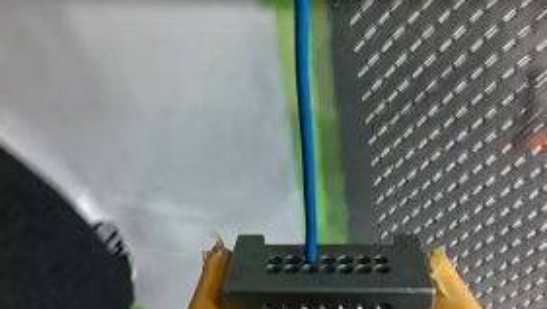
From the camera, how far is the spot at (x=438, y=206)?
(a) 46.6 centimeters
(b) 90.1 centimeters
a
The spot at (x=170, y=65) or the spot at (x=343, y=296), which one's closer?
(a) the spot at (x=170, y=65)
(b) the spot at (x=343, y=296)
b
what depth is the spot at (x=213, y=306) at
(a) 41.6 centimeters
(b) 22.9 centimeters
(c) 7.0 centimeters
(d) 12.7 centimeters
d
How far is the spot at (x=100, y=131) from me, looking through this camera?
(a) 33.4 centimeters
(b) 59.5 centimeters
b
